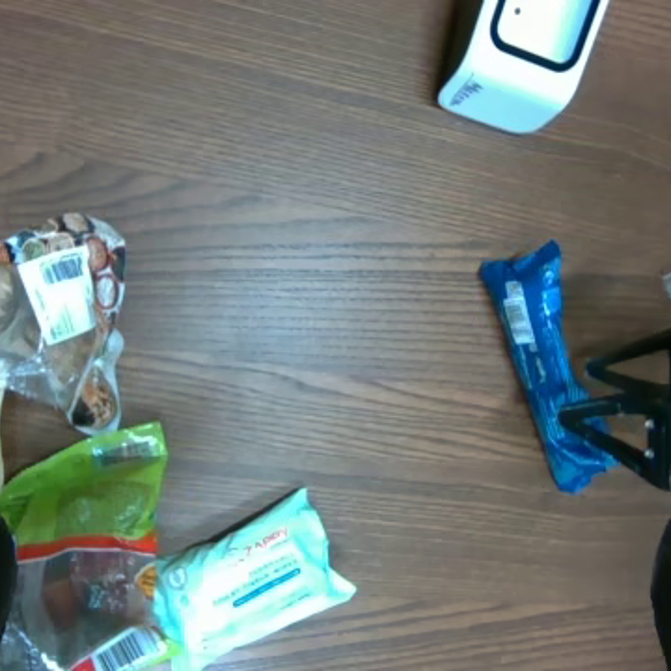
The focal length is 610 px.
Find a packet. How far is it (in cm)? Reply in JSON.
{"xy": [254, 580], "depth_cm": 40.3}
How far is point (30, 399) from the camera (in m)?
0.40
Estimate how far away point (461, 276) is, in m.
0.48
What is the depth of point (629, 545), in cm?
51.2
